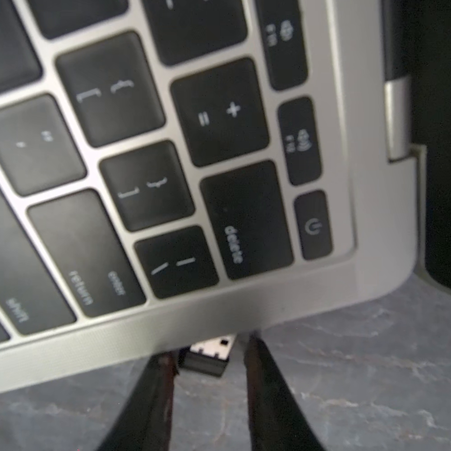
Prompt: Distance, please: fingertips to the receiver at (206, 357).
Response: 0.4 centimetres.

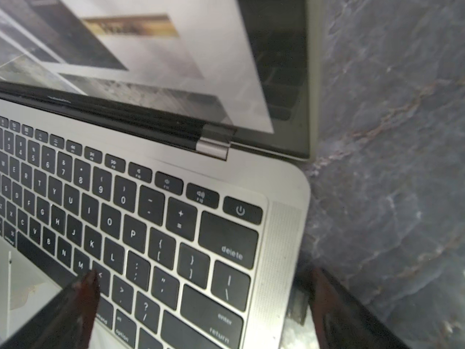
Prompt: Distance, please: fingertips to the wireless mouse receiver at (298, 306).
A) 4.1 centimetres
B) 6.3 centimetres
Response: A)

